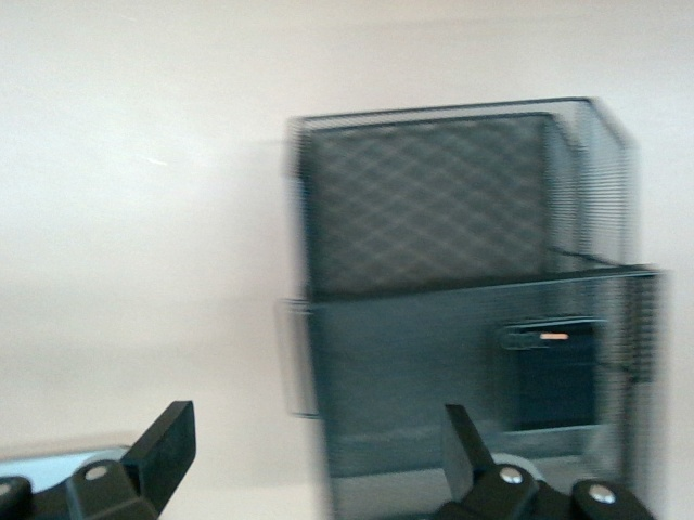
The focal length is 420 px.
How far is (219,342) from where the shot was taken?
17.11 inches

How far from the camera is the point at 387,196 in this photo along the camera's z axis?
41.7 centimetres

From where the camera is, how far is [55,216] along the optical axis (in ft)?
1.352

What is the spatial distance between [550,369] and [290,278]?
0.815 ft

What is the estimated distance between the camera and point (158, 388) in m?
0.440

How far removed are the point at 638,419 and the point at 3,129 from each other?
60.8 cm

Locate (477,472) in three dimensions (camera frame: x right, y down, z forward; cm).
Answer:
(3.4, 5.7, 11.2)

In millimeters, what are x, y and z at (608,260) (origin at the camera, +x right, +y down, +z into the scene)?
(214, -1, 344)

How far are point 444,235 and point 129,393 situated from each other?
0.368 metres

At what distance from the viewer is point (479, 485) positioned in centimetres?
10.2

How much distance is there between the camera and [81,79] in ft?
1.297

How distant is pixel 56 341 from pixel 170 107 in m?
0.268

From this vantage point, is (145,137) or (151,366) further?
(151,366)

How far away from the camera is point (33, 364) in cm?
43.3

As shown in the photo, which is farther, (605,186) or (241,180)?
(241,180)

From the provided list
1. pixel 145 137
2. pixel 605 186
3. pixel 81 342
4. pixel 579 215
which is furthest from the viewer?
pixel 81 342

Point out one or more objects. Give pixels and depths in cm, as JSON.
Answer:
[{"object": "squarish black phone", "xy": [551, 374], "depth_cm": 29.8}]

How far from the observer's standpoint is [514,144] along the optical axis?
41.3 cm
